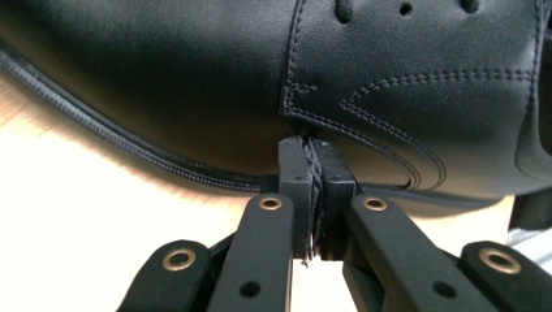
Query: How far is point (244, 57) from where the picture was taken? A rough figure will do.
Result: approx. 9 centimetres
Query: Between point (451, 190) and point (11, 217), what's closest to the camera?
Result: point (11, 217)
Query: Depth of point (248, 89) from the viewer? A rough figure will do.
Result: approx. 12 centimetres
